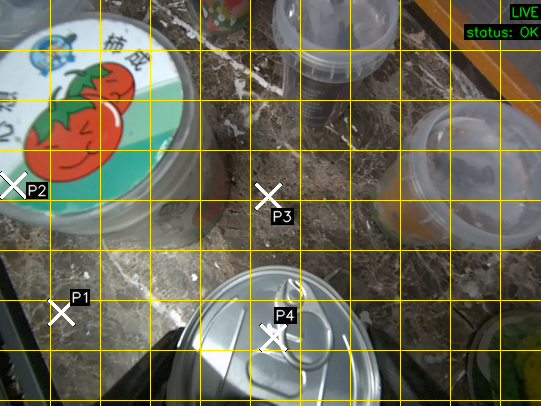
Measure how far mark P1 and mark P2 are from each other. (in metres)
0.112

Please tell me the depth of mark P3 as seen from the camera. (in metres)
0.167

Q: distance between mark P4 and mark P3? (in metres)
0.102

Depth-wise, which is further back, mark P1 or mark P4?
mark P1

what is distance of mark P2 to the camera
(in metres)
0.077

